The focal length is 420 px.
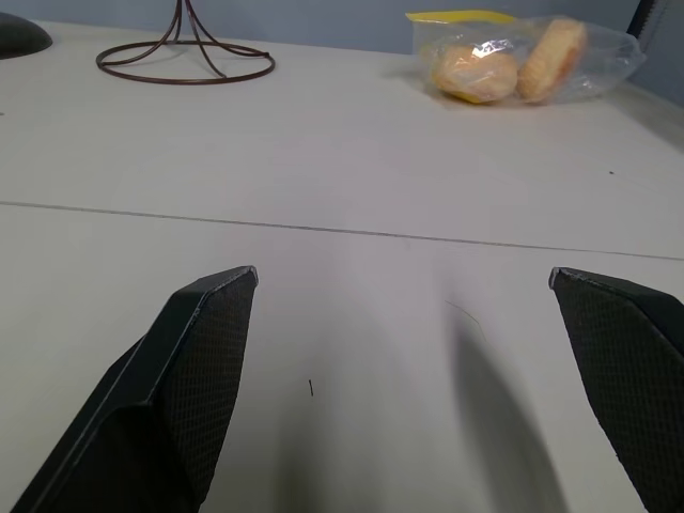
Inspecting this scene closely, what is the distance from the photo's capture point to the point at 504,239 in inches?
8.21

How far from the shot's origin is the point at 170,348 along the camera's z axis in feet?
0.208

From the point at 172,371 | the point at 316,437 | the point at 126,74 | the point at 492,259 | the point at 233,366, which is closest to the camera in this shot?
the point at 172,371

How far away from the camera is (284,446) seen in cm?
11.0

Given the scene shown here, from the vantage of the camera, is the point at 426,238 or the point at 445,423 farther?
the point at 426,238

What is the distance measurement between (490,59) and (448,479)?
0.364 m

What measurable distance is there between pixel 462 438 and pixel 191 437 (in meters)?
0.080

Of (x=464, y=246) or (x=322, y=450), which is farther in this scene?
(x=464, y=246)

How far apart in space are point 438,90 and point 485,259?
1.007 feet

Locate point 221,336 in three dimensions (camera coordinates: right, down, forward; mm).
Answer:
(-21, 15, 78)

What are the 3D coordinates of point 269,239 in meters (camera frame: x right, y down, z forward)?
(-0.030, -0.007, 0.190)

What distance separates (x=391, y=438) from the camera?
11.5 centimetres

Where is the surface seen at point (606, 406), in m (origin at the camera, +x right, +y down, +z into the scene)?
(0.051, 0.029, 0.080)

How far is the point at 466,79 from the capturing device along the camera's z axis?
374 millimetres

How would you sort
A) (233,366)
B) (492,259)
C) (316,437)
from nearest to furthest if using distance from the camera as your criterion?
(233,366)
(316,437)
(492,259)

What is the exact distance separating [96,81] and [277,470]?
0.392 m

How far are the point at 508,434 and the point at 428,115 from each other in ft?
1.050

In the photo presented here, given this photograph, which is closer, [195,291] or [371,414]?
[195,291]

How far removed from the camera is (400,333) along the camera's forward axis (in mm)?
147

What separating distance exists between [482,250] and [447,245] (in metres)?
0.017

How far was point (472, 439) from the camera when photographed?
11.6cm

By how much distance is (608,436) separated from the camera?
79 mm

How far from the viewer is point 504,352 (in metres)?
0.143
